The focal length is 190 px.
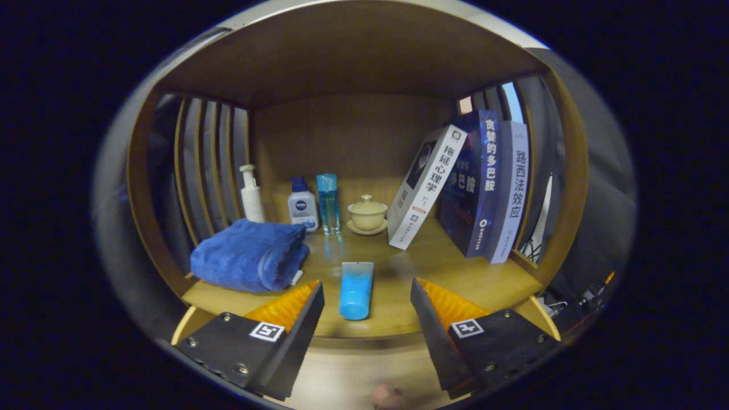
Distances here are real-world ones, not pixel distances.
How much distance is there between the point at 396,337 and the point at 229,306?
208mm

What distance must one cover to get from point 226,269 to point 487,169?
0.381 m

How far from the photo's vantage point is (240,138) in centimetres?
33.3

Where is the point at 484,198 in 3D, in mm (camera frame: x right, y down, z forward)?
(170, -24, 233)

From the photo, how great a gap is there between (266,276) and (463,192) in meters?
0.321

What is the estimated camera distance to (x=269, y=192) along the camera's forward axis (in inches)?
17.12

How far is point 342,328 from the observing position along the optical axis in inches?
6.11

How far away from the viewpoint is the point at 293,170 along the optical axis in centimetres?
42.0

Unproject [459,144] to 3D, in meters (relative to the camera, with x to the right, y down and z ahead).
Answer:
(0.142, -0.121, 0.248)

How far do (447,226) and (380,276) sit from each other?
201 mm

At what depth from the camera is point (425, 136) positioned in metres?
0.396

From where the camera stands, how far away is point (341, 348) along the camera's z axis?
0.429 ft

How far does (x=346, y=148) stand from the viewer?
411mm

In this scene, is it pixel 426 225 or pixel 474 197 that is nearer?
pixel 474 197

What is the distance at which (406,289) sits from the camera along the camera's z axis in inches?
8.48

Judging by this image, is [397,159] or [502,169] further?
[397,159]

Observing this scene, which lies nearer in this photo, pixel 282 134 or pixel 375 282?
pixel 375 282

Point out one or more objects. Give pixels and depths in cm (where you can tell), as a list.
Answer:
- small round knob [386, 397]
- folded blue towel [249, 256]: 19.1 cm
- blue tube [357, 290]: 17.7 cm
- white pump bottle [251, 195]: 33.3 cm
- saucer [369, 232]: 36.3 cm
- blue pump [302, 206]: 38.1 cm
